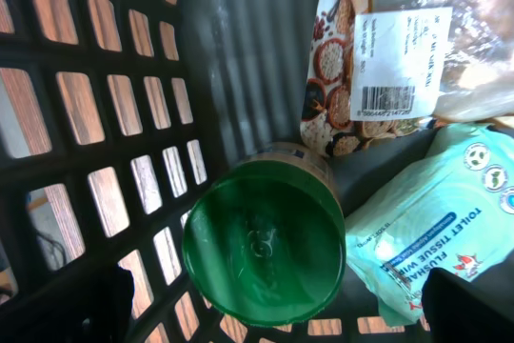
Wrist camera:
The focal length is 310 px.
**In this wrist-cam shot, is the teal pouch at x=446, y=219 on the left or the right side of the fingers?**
Easy: right.

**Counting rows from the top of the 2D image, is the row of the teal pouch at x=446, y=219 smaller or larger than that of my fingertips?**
The row number is smaller for the teal pouch at x=446, y=219.

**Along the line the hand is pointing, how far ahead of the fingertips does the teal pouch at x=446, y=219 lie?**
Roughly 0.06 metres ahead of the tips.

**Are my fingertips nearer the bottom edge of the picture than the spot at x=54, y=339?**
No.

